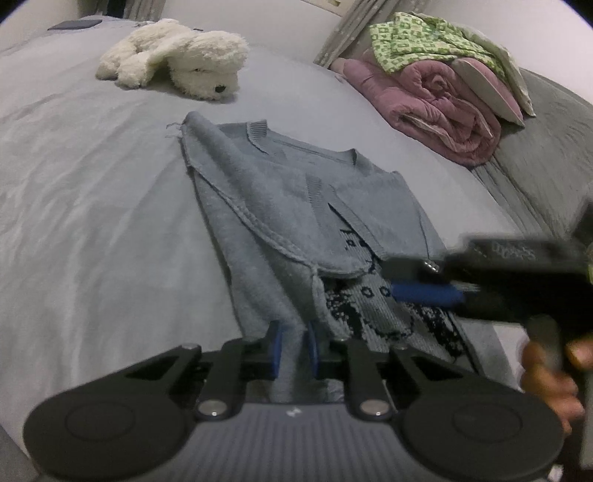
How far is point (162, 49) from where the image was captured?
0.28 metres

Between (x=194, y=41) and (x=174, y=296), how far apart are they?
1.232 feet

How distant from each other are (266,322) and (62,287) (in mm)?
130

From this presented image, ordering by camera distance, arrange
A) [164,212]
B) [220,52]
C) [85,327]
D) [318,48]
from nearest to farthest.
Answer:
[85,327] → [164,212] → [220,52] → [318,48]

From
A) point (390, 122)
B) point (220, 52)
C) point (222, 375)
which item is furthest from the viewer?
point (390, 122)

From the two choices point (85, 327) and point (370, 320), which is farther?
point (370, 320)

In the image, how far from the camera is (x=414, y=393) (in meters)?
0.07

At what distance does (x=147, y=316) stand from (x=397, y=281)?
6.44 inches

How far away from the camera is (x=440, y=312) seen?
0.25 meters

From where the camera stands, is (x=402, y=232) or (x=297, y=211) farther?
(x=402, y=232)

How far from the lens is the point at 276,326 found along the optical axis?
0.12 m

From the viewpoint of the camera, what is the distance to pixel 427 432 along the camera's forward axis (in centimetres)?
4.8

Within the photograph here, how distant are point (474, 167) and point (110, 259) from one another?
3.843 feet

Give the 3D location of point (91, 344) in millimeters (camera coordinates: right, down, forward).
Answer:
(-109, 45, 116)

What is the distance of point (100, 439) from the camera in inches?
1.57

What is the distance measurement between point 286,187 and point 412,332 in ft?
0.60

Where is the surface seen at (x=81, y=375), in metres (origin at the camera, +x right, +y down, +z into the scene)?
(-0.110, 0.059, 0.103)

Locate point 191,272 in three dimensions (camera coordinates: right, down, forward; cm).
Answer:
(-6.7, 0.7, 17.1)

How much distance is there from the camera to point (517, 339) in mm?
300

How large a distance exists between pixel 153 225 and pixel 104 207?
1.80 inches

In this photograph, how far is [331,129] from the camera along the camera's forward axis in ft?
1.54

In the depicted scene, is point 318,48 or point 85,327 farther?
point 318,48

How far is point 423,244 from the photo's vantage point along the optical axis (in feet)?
1.06
